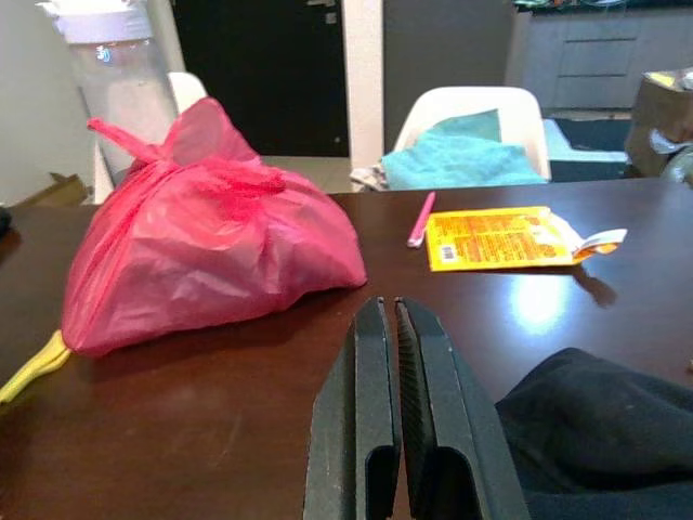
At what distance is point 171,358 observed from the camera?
30.7cm

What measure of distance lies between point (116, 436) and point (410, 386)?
0.795ft

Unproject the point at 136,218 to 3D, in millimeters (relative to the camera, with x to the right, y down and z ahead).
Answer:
(-139, -24, 284)

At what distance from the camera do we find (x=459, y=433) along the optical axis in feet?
0.222

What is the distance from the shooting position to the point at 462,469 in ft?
0.213

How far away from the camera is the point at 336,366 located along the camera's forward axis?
8.2 cm

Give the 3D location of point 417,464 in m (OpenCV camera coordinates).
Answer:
(0.012, 0.035, 0.072)

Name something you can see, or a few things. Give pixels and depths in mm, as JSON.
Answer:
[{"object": "orange packet", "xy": [493, 236], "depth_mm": 412}]

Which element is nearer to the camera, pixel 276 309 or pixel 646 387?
pixel 646 387

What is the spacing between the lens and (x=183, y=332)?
328 mm

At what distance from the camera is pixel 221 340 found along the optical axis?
1.044ft

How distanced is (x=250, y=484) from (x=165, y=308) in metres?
0.125

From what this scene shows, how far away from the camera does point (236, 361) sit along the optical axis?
11.84 inches

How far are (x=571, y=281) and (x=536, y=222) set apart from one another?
93 mm

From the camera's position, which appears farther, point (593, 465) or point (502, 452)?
point (593, 465)

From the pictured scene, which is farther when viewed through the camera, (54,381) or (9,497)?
(54,381)

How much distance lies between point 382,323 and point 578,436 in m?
0.165

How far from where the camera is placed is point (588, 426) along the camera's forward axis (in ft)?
0.658
